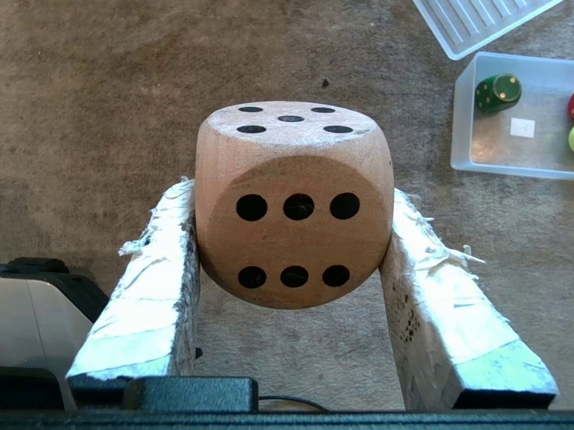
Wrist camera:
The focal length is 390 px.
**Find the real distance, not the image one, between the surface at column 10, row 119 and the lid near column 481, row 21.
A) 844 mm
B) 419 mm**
A

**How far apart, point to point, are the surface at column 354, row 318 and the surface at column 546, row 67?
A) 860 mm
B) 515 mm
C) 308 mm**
B

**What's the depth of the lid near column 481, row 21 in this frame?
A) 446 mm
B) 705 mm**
B

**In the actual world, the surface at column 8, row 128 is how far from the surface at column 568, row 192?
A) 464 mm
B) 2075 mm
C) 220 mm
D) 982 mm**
D

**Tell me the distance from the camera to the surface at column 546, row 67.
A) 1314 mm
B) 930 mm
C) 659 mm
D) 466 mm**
C

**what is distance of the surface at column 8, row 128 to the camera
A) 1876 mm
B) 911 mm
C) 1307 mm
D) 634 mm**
D

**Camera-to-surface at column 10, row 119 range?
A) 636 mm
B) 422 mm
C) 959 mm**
A

